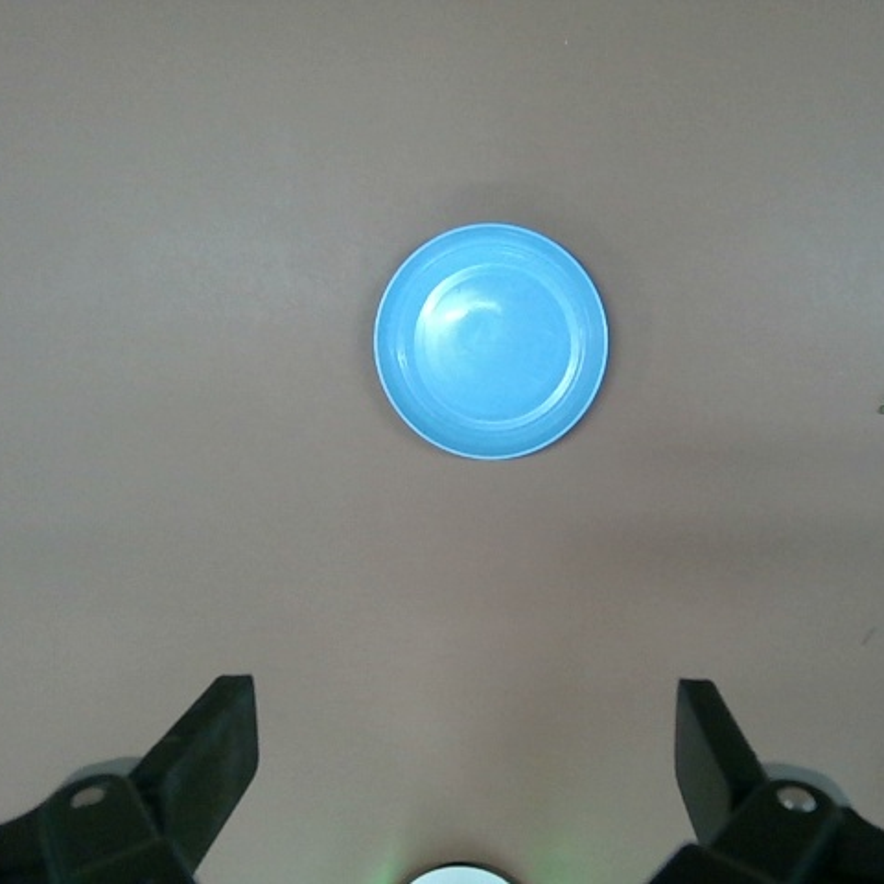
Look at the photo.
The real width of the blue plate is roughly twenty centimetres.
